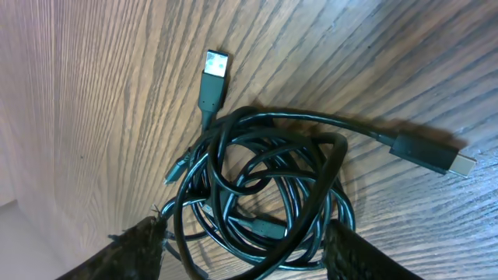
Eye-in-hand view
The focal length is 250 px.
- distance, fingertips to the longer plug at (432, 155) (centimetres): 8.3
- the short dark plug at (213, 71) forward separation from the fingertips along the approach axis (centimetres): 7.7
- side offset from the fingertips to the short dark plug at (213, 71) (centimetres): left: 2.0
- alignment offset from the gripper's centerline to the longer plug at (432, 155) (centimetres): right: 7.7, up: 2.1
